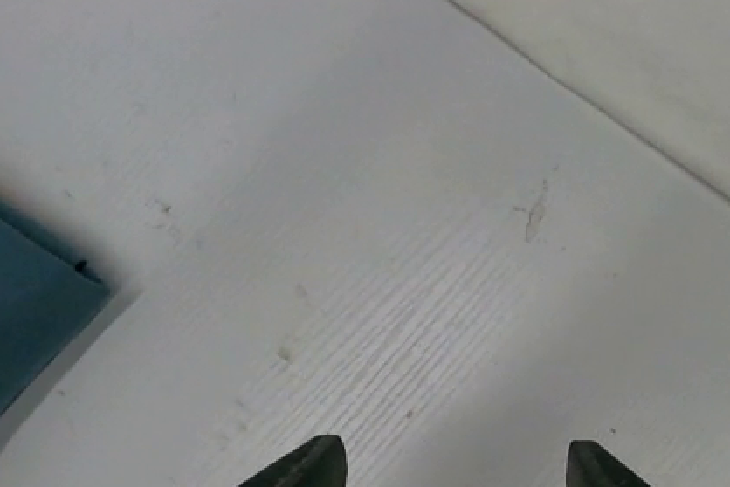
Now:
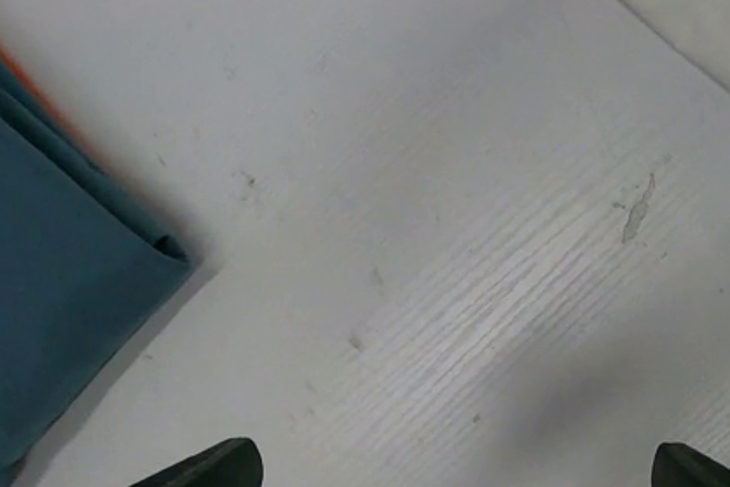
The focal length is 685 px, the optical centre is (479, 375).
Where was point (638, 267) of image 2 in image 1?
[542, 262]
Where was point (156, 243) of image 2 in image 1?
[75, 266]
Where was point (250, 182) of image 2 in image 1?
[166, 209]
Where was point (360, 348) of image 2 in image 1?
[289, 359]
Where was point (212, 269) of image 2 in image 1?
[130, 296]
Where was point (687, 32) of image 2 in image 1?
[560, 62]
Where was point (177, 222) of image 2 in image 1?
[90, 251]
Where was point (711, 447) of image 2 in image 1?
[623, 415]
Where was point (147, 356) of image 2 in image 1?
[60, 391]
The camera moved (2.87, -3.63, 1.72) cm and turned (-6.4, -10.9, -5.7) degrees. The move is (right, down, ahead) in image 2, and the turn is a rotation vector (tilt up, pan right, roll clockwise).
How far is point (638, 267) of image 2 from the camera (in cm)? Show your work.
Same point in image 1: (542, 262)
Lens distortion: small
Corrected for the turn = (542, 262) rotated by (6.4, 10.9, 5.7) degrees = (697, 190)
Parallax in y = 190 - 267 = -77 px
Pixels from centre = 190 - 375 = -185 px
Depth = (focal length × move down - pixels from centre × move ahead) / parallax = (685 × (-3.63) - (-185) × 1.72) / (-77) = (-2486.55 - (-318.2)) / (-77) = -2168.35 / (-77) = 28.2 cm
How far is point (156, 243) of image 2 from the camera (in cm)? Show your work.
Same point in image 1: (75, 266)
Lens distortion: small
Corrected for the turn = (75, 266) rotated by (6.4, 10.9, 5.7) degrees = (242, 167)
Parallax in x = 242 - 156 = 86 px
Pixels from centre = 242 - 479 = -237 px
Depth = (focal length × move right - pixels from centre × move ahead) / parallax = (685 × 2.87 - (-237) × 1.72) / 86 = (1965.95 - (-407.64)) / 86 = 2373.59 / 86 = 27.6 cm
